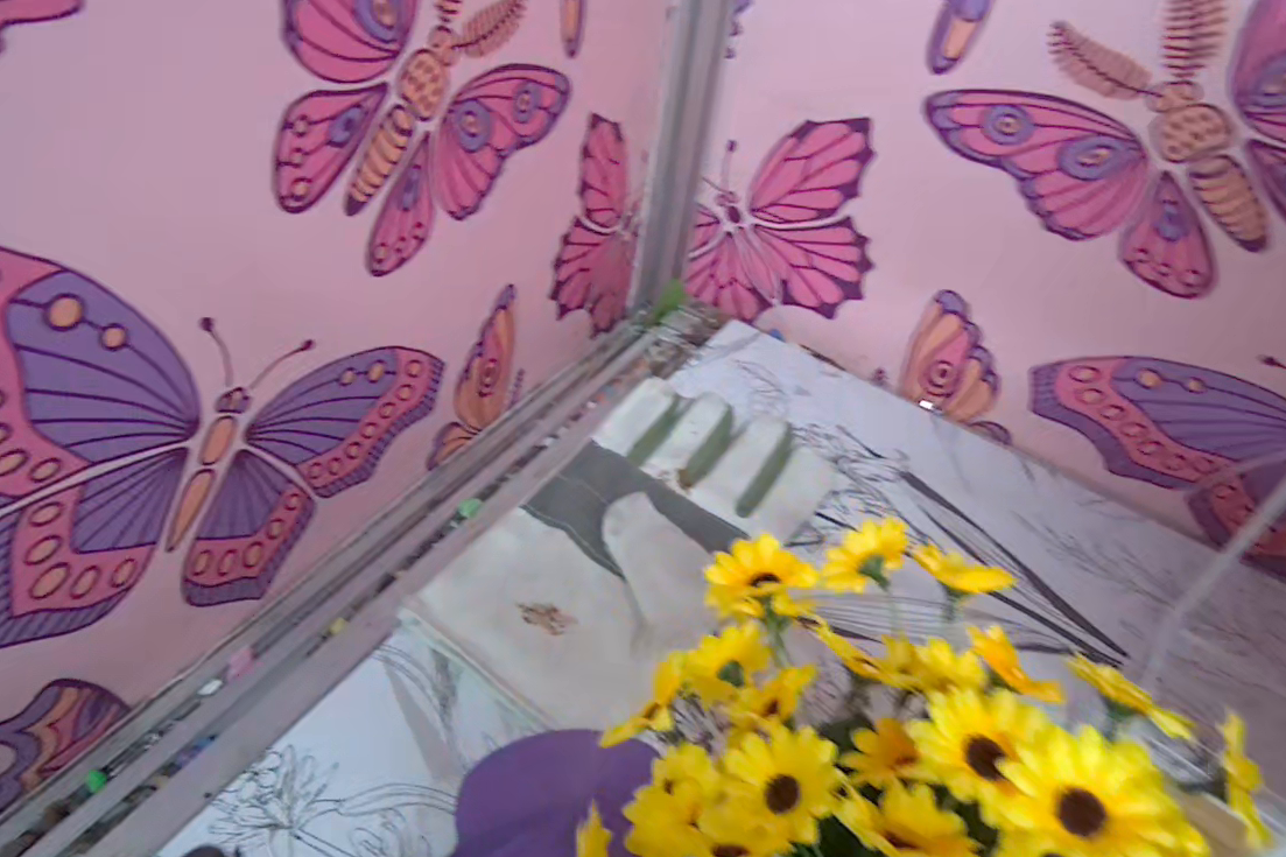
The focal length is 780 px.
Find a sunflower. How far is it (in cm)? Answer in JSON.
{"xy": [756, 575], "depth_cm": 28.1}
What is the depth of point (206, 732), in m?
0.36
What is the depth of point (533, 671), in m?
0.38
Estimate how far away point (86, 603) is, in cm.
34.4
